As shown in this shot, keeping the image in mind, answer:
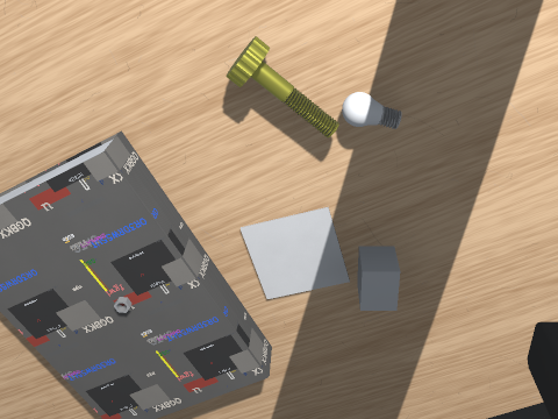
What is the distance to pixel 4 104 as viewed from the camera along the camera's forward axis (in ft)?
1.202

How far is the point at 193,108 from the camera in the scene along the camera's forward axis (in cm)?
36.1

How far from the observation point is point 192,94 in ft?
1.169

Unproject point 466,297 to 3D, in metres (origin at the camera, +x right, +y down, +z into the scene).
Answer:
(0.140, 0.065, 0.420)

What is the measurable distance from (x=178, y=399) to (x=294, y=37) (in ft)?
0.921

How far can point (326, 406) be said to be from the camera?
1.583ft

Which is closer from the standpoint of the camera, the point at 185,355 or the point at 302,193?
the point at 302,193

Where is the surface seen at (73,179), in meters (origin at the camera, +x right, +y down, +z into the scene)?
(-0.124, -0.018, 0.352)

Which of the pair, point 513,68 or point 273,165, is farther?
point 273,165

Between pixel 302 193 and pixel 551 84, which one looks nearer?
pixel 551 84

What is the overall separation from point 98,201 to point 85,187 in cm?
1.1

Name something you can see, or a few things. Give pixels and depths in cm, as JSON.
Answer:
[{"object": "nut", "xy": [121, 307], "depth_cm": 39.6}, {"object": "bulb", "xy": [369, 112], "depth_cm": 33.5}, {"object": "tile", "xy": [295, 253], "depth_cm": 40.6}, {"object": "block", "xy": [378, 278], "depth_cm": 37.8}, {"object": "book", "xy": [97, 260], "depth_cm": 38.0}, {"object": "bolt", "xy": [278, 86], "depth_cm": 33.0}]

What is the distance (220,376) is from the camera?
0.426 metres

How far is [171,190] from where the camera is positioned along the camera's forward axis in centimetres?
39.0

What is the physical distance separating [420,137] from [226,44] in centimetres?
13.4

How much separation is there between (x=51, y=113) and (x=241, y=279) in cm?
17.1

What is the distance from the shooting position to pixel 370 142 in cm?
36.5

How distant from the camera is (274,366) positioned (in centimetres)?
46.3
